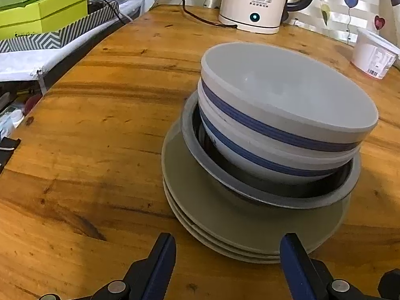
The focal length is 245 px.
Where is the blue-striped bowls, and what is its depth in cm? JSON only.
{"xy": [283, 116], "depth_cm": 9.6}
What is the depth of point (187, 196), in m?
0.15
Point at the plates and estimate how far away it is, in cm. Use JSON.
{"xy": [246, 229], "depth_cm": 14.4}
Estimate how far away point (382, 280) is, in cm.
9.2
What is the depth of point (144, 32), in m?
0.39
